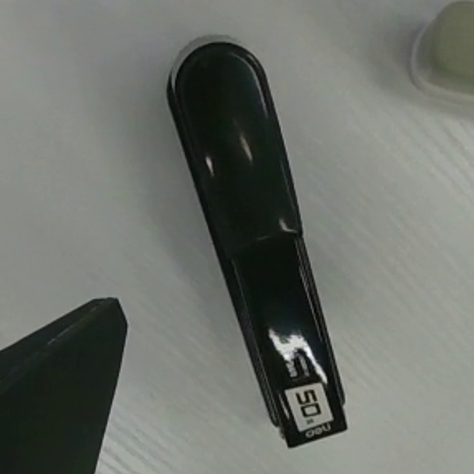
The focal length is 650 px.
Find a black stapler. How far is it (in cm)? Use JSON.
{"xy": [218, 96], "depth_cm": 18.7}
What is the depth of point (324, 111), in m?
0.256
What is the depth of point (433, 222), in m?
0.266
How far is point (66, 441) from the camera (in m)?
0.116
